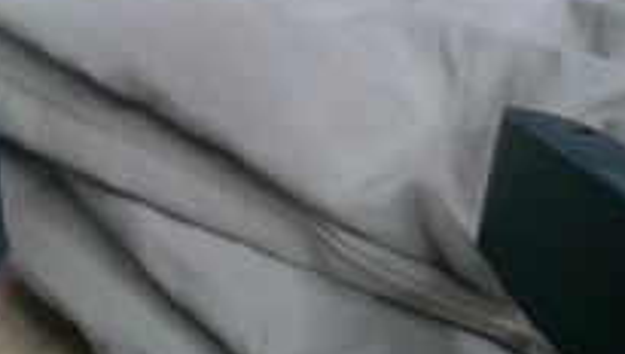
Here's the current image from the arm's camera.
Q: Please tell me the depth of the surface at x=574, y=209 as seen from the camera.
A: About 8.2 cm.
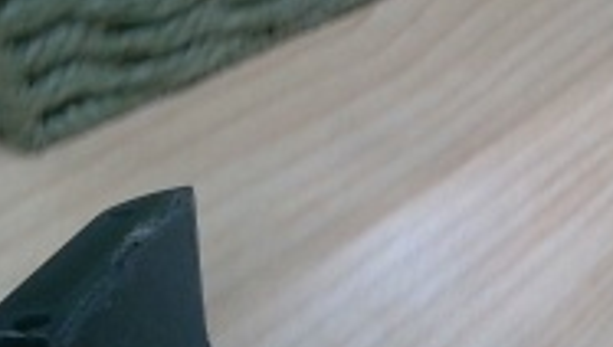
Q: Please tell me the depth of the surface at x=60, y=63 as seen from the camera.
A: About 14.2 cm.
